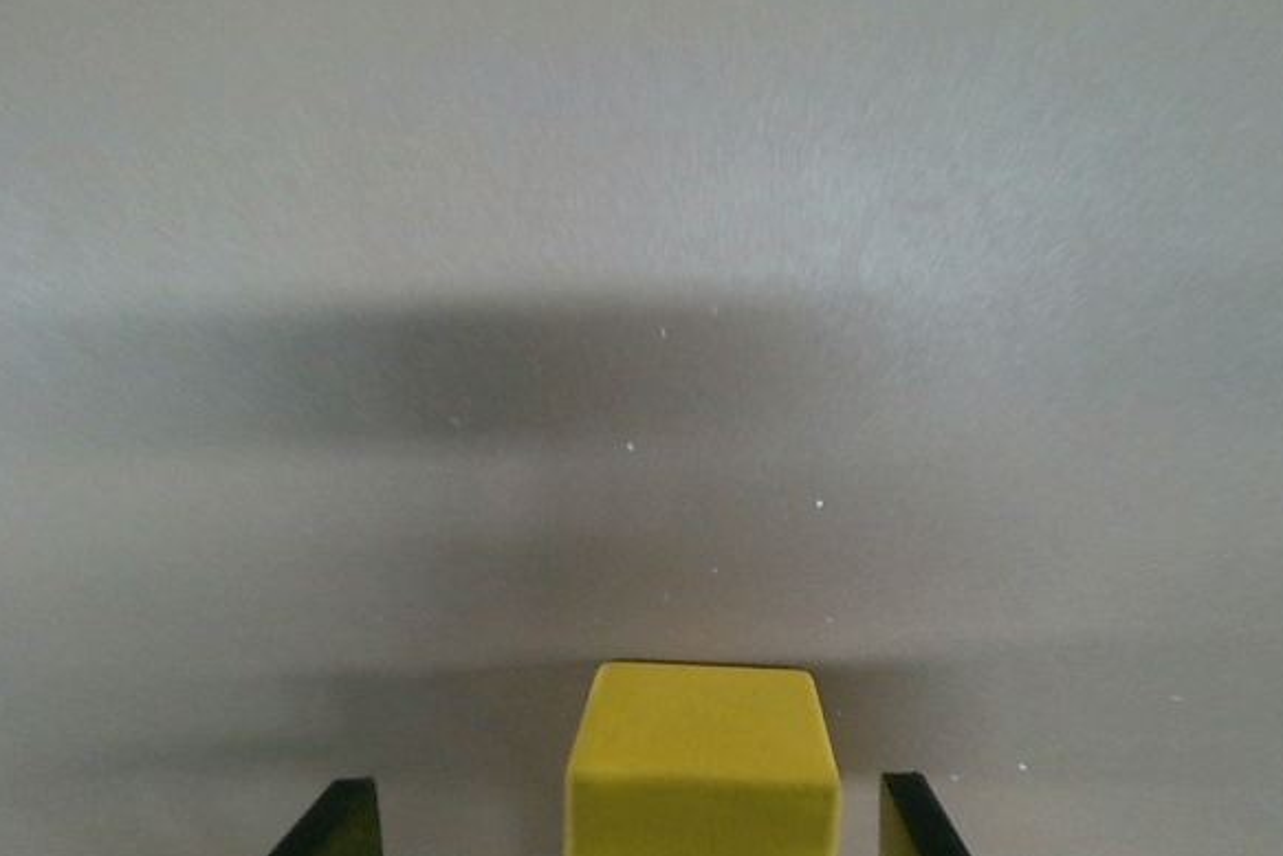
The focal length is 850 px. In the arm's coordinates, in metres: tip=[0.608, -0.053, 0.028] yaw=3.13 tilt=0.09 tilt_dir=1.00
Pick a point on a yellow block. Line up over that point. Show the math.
Yellow block: at (700, 826)
Going straight down, the gripper lands at: (631, 797)
Error right in the image ≈ 0.013 m
Error up in the image ≈ 0.000 m
Image right, in the arm's axes = (cos(yaw), sin(yaw)) = (cos(3.13), sin(3.13)) = (-1.000, 0.012)
Image up, in the arm's axes = (-sin(yaw), cos(yaw)) = (-0.012, -1.000)
Move = error right * image right + error up * image up = 0.013 * (-1.000, 0.012) + 0.000 * (-0.012, -1.000) = (-0.013, 0.000) m
Target = tip + move = (0.608, -0.053) + (-0.013, 0.000) = (0.595, -0.053) m
Distance to move = sqrt((-0.013)^2 + 0.000^2) = 0.013 m
Lined up to begin with (within 0.02 m)? 0.013 < 0.02, so yes
